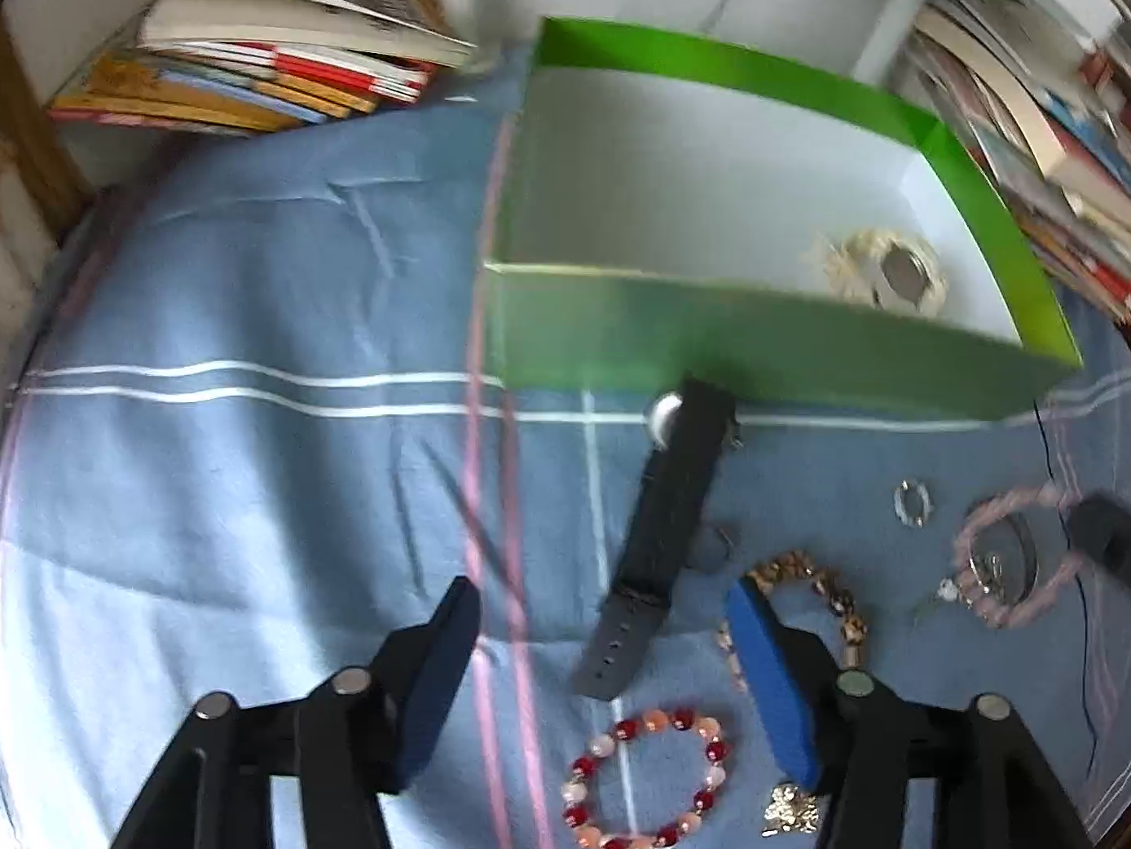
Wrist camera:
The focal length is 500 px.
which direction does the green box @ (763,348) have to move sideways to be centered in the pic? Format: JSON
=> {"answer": "left"}
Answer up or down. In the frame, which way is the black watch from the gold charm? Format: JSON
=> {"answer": "up"}
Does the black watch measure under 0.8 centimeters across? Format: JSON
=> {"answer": false}
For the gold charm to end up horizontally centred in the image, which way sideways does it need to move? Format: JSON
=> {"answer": "left"}
